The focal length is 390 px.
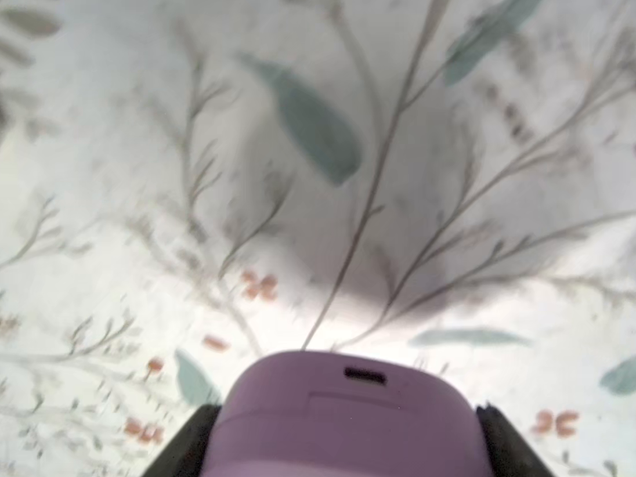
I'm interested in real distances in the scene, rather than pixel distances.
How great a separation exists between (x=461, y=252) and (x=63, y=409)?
186mm

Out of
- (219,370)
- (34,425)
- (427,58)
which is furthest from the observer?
(34,425)

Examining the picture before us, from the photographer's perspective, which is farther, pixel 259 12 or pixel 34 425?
pixel 34 425

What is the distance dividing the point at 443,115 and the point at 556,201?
0.032 meters

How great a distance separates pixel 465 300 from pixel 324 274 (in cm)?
3.9

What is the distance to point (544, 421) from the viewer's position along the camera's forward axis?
0.409 ft

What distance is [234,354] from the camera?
0.459ft

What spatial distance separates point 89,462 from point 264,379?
0.186 m

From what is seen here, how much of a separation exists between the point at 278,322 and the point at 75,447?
15.0 cm

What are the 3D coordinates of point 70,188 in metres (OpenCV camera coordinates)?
(-0.067, -0.013, 0.114)

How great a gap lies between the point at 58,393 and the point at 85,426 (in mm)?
22

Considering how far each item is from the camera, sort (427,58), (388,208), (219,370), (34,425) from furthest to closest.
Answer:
(34,425) → (219,370) → (388,208) → (427,58)

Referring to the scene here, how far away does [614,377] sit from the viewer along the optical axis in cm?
10.8

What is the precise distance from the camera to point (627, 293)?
92 mm

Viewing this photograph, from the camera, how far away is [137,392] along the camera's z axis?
0.549 ft

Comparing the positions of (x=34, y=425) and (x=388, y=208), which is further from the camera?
(x=34, y=425)

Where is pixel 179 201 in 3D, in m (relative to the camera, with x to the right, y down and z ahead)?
(-0.036, -0.010, 0.108)

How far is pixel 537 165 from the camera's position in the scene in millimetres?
80

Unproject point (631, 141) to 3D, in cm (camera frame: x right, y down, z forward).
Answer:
(6.4, -1.8, 7.2)

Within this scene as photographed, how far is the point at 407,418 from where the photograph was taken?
73 millimetres

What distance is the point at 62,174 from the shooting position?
11.1 centimetres

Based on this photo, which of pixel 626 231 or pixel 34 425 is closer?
pixel 626 231

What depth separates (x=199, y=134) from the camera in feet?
0.311
